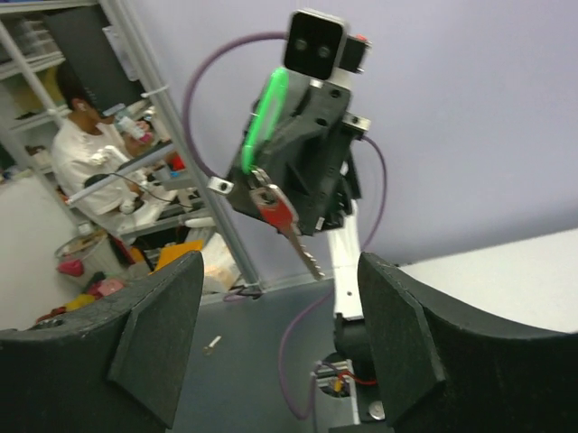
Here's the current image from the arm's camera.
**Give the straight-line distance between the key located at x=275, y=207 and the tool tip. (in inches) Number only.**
1.4

